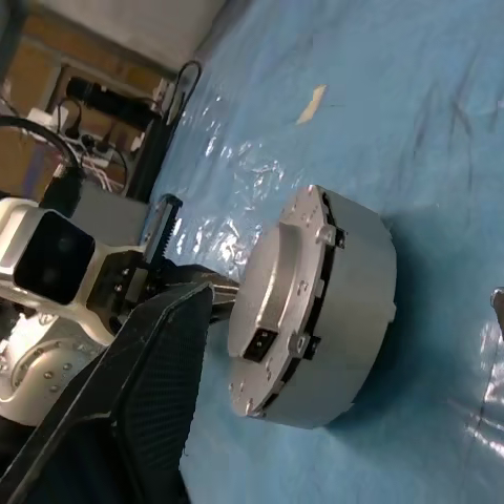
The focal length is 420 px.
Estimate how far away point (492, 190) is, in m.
0.137
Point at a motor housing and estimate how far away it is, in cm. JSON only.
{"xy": [339, 310], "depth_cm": 12.7}
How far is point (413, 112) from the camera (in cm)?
19.1
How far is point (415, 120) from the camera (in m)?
0.188
